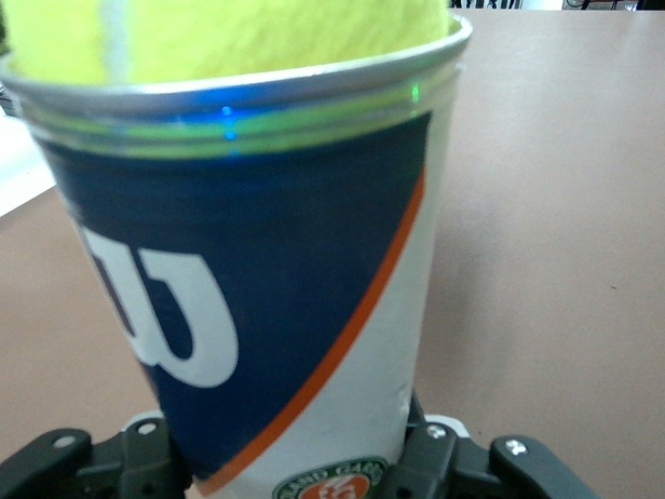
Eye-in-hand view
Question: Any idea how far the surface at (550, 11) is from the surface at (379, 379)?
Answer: 109.0 cm.

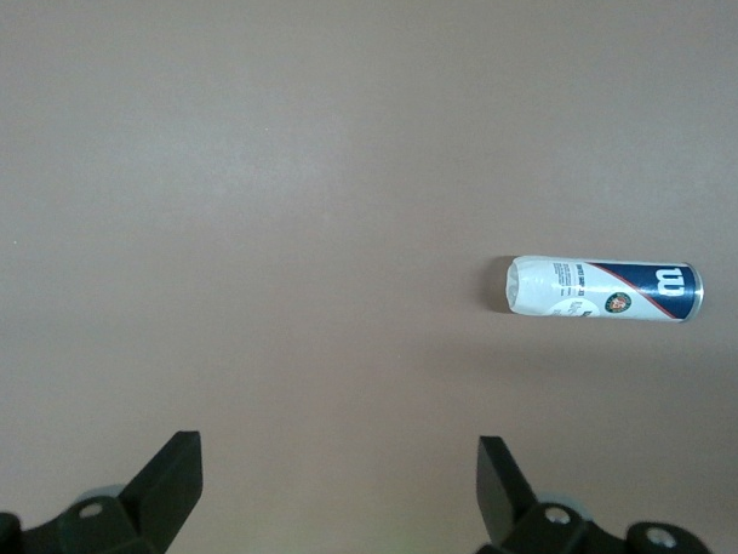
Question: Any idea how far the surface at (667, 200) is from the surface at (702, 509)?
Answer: 44.2 cm.

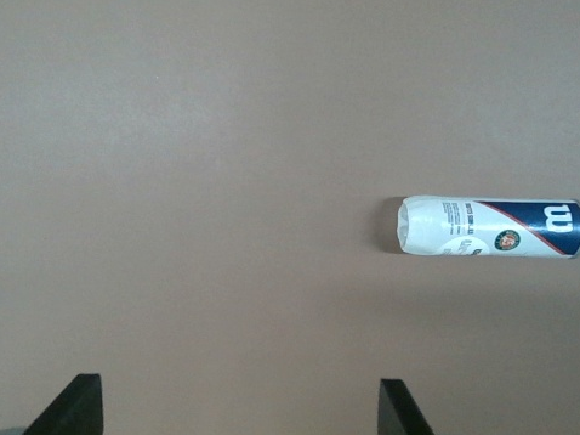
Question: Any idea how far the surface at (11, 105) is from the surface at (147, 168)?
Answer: 20.1 cm.

